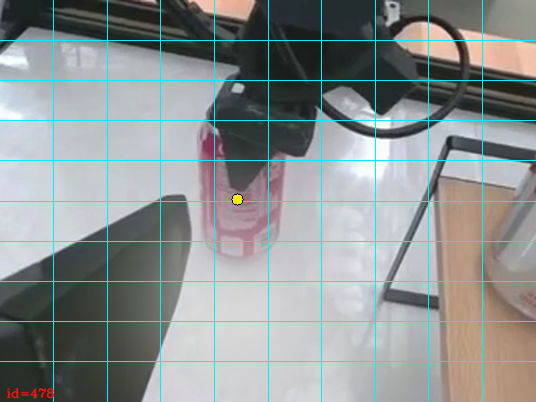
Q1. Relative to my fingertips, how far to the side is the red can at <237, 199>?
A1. 72 mm left.

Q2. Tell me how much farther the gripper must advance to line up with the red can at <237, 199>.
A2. Around 228 mm.

